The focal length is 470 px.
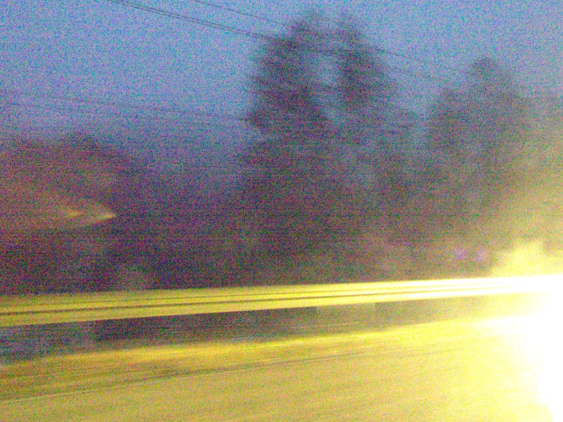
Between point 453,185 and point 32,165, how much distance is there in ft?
196

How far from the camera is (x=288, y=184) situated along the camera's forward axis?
28801 millimetres

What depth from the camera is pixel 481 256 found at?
3590 centimetres

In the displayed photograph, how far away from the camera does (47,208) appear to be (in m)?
23.3

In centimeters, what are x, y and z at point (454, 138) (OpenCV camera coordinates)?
(1252, -506, 3335)

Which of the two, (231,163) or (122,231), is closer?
(122,231)

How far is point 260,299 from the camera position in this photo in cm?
632

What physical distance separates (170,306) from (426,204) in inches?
1156

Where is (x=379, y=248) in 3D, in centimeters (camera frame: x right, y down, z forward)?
(758, 275, 3584)

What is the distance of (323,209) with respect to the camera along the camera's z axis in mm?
28392

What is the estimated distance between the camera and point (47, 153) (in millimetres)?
70798

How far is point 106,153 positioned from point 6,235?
2101 inches

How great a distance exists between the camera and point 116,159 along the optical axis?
2905 inches

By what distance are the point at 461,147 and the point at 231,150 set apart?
1757cm

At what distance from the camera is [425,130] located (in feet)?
106

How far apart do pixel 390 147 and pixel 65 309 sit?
28.8 m

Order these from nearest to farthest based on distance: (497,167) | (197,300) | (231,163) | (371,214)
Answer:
(197,300) → (231,163) → (371,214) → (497,167)

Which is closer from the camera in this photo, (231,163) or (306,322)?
(306,322)

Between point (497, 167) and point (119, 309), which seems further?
point (497, 167)

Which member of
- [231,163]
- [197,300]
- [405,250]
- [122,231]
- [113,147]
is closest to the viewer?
[197,300]

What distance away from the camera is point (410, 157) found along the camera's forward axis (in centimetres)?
3494

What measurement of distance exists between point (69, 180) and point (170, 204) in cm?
1413

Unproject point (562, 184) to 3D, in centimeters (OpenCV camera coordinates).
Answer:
(2259, -203, 3645)
